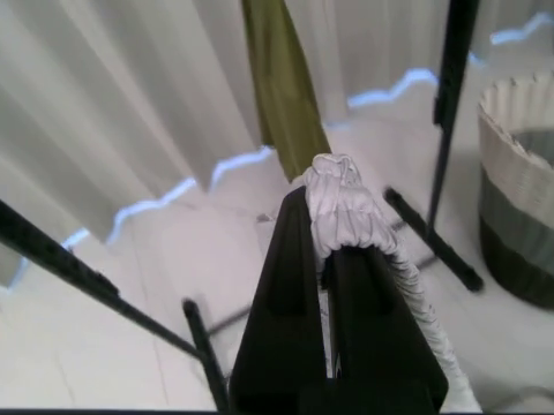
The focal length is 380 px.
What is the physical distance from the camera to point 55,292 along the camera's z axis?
1.282 metres

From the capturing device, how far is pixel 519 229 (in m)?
0.768

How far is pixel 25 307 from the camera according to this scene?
127.2 cm

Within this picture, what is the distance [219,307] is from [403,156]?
779 mm

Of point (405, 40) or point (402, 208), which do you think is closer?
point (402, 208)

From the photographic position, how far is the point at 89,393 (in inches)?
41.29

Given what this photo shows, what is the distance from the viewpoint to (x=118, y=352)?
110.1cm

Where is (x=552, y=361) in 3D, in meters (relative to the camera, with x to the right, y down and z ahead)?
(0.627, 0.351, 0.836)

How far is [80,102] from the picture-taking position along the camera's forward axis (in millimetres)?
1057

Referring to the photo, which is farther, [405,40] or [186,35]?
[405,40]

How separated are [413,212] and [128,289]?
929 millimetres

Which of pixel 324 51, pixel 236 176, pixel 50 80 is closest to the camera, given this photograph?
pixel 50 80

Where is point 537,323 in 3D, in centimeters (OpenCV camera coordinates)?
(62.8, 28.0, 88.7)

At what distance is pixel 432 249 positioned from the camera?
1.048m

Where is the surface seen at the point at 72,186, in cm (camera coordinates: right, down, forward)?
(-65.9, -6.9, 121.1)

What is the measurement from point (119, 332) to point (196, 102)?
756mm

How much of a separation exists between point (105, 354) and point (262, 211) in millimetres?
645

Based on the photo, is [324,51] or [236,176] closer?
[324,51]

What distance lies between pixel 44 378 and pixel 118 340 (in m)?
0.240

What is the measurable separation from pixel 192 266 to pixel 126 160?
41.4 cm

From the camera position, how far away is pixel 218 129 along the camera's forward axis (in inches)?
51.59

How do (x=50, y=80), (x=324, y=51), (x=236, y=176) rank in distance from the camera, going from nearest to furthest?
(x=50, y=80) < (x=324, y=51) < (x=236, y=176)

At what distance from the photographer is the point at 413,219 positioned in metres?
1.101
